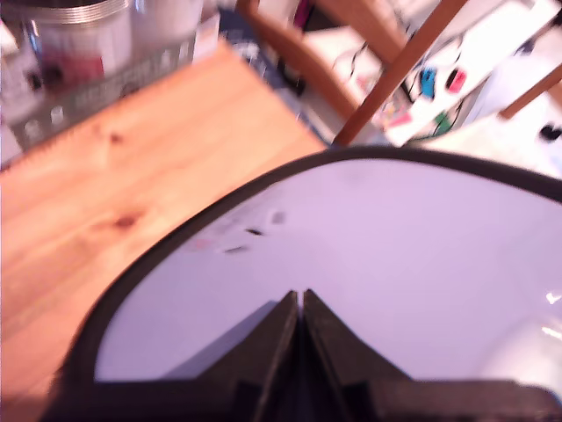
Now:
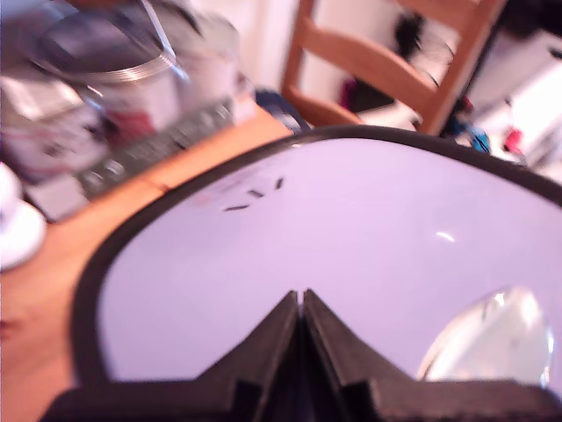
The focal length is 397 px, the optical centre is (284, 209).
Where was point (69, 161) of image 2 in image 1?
[5, 113]
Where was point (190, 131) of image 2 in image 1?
[144, 73]
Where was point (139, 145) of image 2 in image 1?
[86, 92]
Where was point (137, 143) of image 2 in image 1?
[84, 90]
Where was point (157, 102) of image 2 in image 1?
[110, 44]
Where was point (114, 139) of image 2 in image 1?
[56, 84]
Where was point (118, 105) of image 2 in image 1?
[65, 47]
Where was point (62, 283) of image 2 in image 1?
[5, 251]
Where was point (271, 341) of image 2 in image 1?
on the gripper
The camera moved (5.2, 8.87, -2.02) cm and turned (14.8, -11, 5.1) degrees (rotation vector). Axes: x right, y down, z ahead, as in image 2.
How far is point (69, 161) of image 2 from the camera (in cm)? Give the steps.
Same point in image 1: (5, 113)
Lens distortion: small
Corrected for the turn = (5, 113) rotated by (-14.8, 11, -5.1) degrees = (108, 241)
Disparity in y = 241 − 161 = 80 px
Pixels from centre = 241 − 209 = 32 px
Depth = (focal length × move down − pixels from centre × move ahead) ÷ disparity = (397 × 8.87 − 32 × (-2.02)) ÷ 80 = (3521.39 − (-64.64)) ÷ 80 = 3586.03 ÷ 80 = 44.8 cm
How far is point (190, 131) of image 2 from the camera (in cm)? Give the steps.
Same point in image 1: (144, 73)
Lens distortion: small
Corrected for the turn = (144, 73) rotated by (-14.8, 11, -5.1) degrees = (224, 193)
Disparity in y = 193 − 131 = 62 px
Pixels from centre = 193 − 209 = -16 px
Depth = (focal length × move down − pixels from centre × move ahead) ÷ disparity = (397 × 8.87 − (-16) × (-2.02)) ÷ 62 = (3521.39 − 32.32) ÷ 62 = 3489.07 ÷ 62 = 56.3 cm
